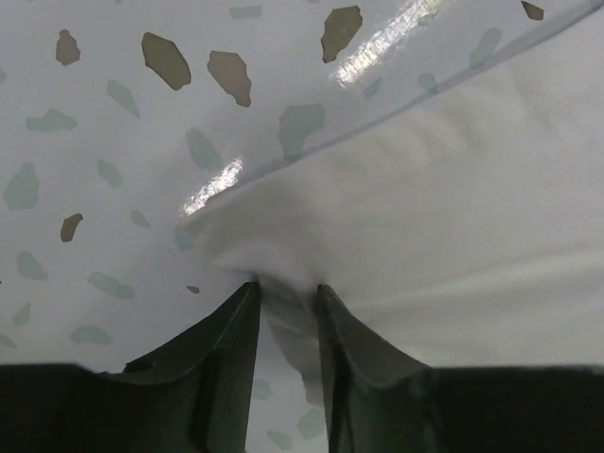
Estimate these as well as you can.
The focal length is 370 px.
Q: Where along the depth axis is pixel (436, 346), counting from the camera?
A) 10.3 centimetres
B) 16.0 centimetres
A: B) 16.0 centimetres
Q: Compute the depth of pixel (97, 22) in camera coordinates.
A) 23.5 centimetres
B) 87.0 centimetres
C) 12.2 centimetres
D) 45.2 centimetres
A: C) 12.2 centimetres
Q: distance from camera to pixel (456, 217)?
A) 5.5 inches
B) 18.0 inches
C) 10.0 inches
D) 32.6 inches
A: A) 5.5 inches
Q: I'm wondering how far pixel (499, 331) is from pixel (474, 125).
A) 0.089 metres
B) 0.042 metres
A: A) 0.089 metres
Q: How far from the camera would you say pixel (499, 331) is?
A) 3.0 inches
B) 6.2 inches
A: B) 6.2 inches
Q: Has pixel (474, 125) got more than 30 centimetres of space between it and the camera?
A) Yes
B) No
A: B) No
